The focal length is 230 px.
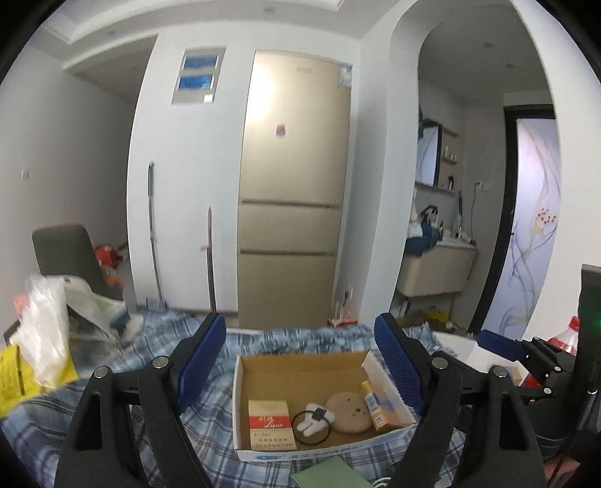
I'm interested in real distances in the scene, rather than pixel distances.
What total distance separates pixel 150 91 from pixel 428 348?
6.925 ft

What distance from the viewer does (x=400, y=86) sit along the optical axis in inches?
41.78

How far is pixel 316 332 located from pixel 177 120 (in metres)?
1.630

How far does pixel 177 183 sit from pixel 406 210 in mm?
1539

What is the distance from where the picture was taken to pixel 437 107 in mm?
1540

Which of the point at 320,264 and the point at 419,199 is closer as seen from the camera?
the point at 320,264

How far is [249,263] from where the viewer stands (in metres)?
1.144

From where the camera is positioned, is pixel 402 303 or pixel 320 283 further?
pixel 402 303

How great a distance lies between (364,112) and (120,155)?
3319 millimetres

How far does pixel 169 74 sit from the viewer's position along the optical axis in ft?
3.659

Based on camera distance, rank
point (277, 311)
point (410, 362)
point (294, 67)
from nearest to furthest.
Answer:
point (410, 362), point (294, 67), point (277, 311)

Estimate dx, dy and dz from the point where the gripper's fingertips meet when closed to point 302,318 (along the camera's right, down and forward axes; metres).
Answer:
(0.014, 0.340, 1.163)

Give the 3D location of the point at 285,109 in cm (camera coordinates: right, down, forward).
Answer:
(-7.3, -68.9, 95.1)

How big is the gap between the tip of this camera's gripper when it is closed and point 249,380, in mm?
290

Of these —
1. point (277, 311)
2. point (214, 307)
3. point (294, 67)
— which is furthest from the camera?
point (214, 307)

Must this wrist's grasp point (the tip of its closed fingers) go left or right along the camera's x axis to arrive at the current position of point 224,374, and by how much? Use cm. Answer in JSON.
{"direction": "left", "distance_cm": 13.0}

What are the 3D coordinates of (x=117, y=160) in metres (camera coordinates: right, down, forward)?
(-2.677, -1.355, 2.386)

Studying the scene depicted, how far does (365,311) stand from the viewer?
147.7cm

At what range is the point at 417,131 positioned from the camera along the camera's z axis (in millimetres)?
1168

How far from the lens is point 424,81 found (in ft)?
4.763

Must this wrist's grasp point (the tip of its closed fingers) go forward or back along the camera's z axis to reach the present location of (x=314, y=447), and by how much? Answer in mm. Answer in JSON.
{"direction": "forward", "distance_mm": 96}

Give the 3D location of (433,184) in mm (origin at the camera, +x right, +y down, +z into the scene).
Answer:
(1171, -603, 1728)

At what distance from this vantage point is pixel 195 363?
2.92 inches

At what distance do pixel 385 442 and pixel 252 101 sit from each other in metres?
1.250

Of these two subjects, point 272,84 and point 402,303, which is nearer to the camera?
point 272,84

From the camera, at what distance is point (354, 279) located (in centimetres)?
157.7

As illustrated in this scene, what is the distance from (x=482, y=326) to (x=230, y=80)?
2.891 metres
